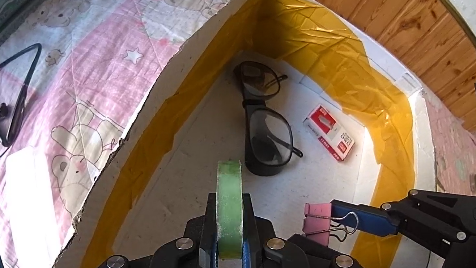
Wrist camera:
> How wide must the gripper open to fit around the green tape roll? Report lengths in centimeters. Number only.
1.0
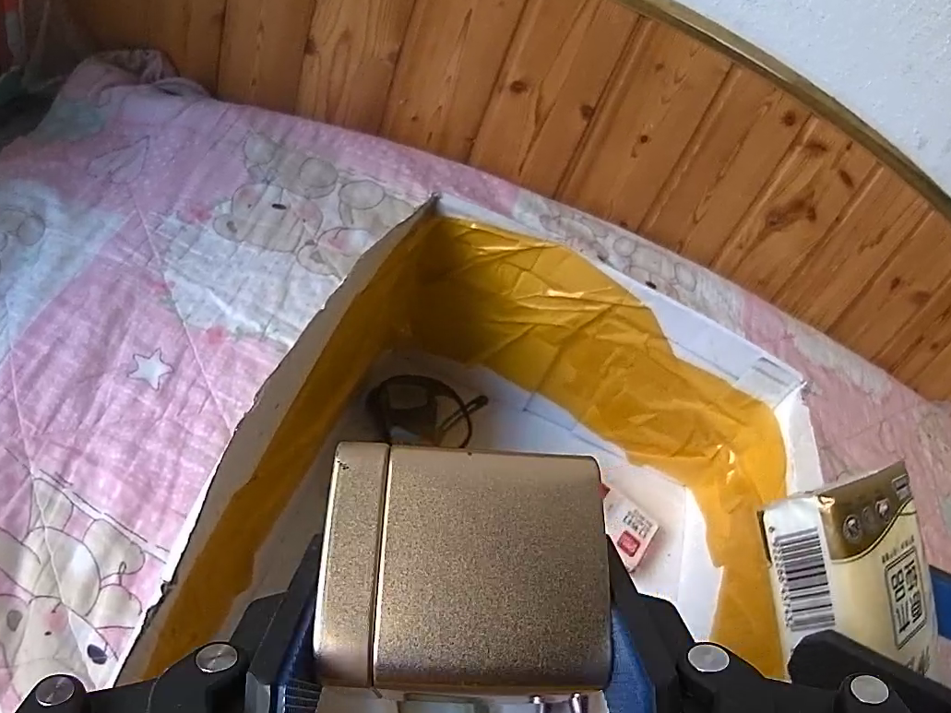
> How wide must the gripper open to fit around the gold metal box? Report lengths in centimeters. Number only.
5.0
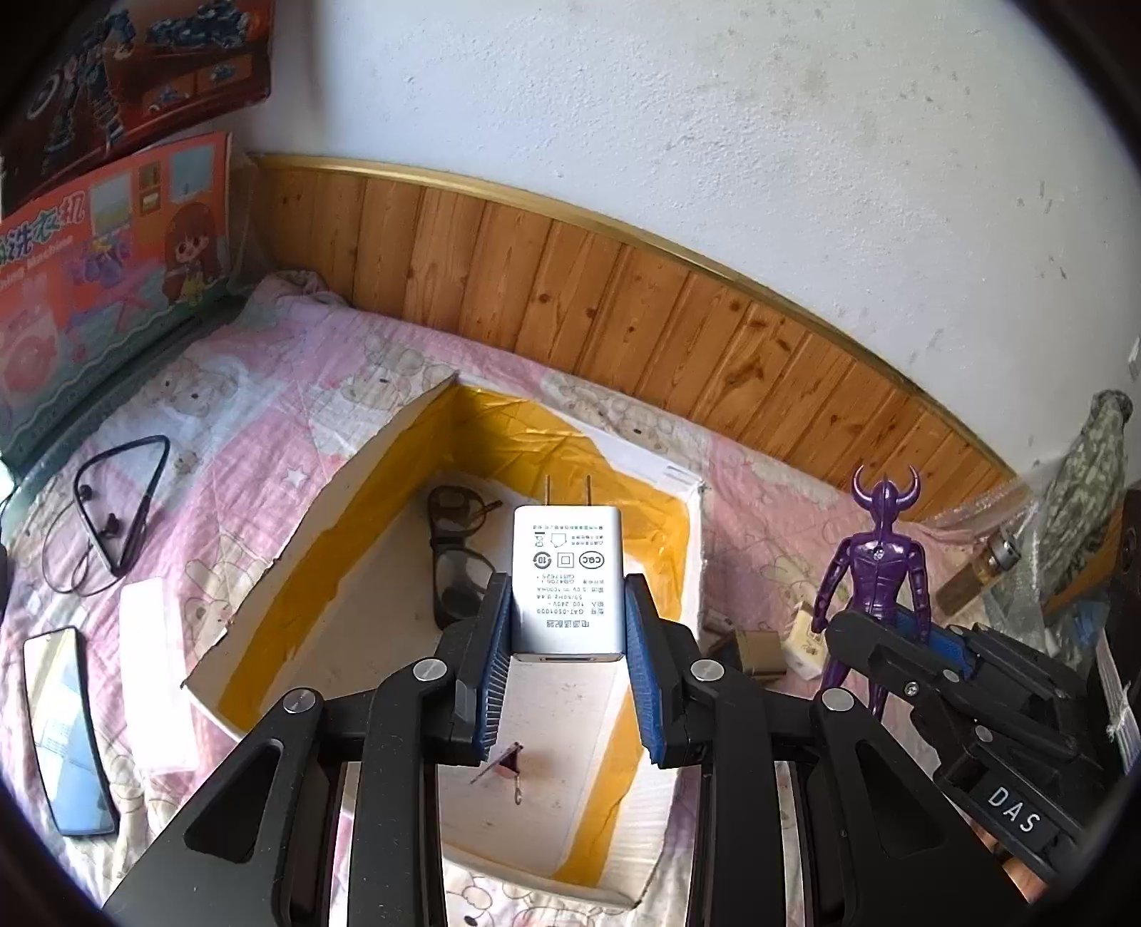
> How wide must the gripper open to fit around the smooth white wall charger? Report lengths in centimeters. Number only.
2.9
